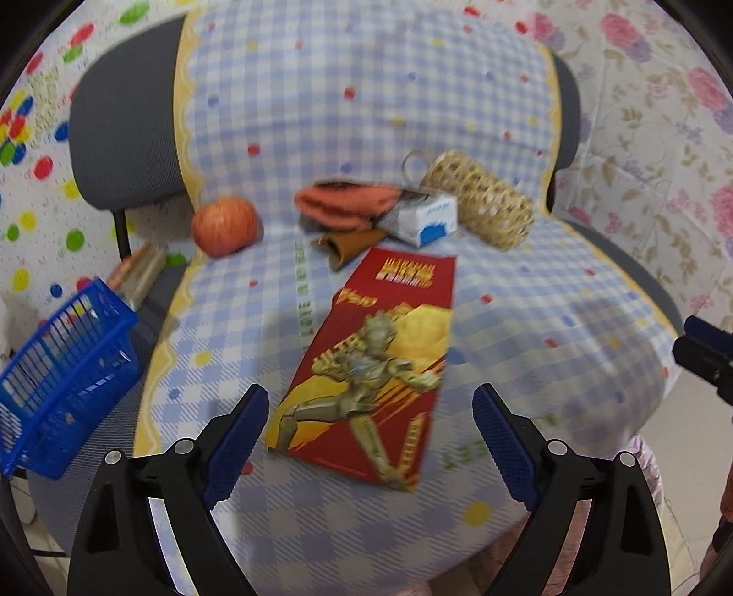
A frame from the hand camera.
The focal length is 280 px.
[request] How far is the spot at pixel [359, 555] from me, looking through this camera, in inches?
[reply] Roughly 3.9 in.
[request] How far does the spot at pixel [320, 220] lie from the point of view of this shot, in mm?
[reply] Roughly 275 mm.
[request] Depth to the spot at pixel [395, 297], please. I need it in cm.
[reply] Roughly 19.9 cm.
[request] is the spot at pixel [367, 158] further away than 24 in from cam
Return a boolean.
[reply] False
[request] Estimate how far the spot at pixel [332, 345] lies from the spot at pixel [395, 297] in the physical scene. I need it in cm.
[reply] Roughly 5.8 cm.
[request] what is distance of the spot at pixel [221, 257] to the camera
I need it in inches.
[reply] Roughly 11.3 in.
